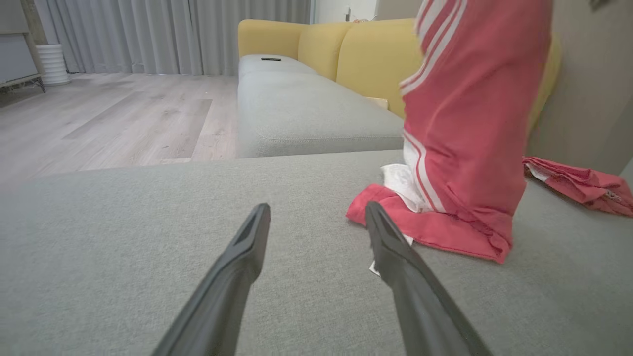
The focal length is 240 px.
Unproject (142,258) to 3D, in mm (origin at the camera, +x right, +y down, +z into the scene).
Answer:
(-164, 66, 222)

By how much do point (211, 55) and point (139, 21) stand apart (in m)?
0.873

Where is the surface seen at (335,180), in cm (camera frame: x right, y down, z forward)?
(2.9, -1.3, 36.6)

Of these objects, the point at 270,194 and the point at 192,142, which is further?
the point at 192,142

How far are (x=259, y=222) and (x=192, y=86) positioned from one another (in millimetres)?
3069

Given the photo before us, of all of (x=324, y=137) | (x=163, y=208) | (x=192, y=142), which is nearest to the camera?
(x=163, y=208)

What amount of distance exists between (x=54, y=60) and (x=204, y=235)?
3390mm

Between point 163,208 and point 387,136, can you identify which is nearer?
point 163,208

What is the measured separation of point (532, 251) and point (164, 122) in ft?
6.256

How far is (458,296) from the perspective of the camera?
0.218 metres

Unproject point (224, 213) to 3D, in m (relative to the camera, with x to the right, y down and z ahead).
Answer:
(-0.109, 0.029, 0.284)

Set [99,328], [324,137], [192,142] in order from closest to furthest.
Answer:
[99,328] < [324,137] < [192,142]

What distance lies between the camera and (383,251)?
0.082 m

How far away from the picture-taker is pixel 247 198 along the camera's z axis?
1.026ft

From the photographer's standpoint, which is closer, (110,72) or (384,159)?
(384,159)

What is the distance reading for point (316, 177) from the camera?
0.373 m

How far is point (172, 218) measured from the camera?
27.2cm

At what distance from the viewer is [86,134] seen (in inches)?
52.95

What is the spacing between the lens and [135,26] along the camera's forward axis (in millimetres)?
2807

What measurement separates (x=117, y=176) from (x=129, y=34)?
12.136 ft

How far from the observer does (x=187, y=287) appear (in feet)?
0.665

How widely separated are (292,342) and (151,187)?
0.920 ft

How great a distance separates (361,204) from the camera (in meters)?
0.282
